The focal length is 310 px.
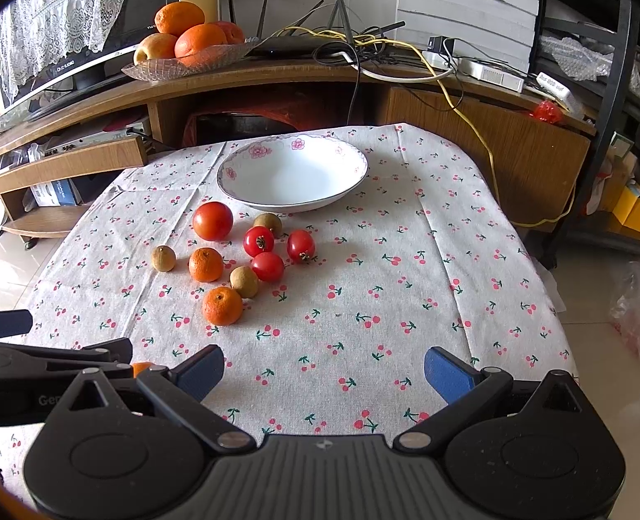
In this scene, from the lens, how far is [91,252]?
0.305 meters

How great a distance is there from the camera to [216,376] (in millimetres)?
121

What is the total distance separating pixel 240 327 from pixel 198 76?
0.399 meters

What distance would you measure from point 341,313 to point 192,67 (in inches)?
17.05

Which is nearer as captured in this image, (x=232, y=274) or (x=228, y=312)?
(x=228, y=312)

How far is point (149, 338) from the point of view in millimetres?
231

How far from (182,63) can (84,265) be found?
32.3cm

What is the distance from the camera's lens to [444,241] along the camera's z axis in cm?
30.8

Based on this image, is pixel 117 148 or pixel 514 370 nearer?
pixel 514 370

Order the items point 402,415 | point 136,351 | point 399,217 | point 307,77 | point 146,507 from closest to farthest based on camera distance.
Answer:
point 146,507, point 402,415, point 136,351, point 399,217, point 307,77

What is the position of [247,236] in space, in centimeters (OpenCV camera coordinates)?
(-6.7, -2.2, 27.9)

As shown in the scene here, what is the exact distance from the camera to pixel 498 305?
0.247 meters

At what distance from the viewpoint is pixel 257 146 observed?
41.3 centimetres

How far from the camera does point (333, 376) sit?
0.695 ft

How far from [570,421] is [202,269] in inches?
10.68

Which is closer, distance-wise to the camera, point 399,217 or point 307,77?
point 399,217

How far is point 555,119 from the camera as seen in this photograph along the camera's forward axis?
0.393 metres

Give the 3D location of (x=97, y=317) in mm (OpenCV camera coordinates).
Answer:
(-220, 53, 242)

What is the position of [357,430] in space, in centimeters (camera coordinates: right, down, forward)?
(2.5, 11.3, 18.2)

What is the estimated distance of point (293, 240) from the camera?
0.931 feet

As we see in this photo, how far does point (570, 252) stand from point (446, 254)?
29.08 inches

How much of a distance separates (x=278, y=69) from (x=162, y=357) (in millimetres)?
421

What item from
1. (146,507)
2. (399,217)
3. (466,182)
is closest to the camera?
(146,507)
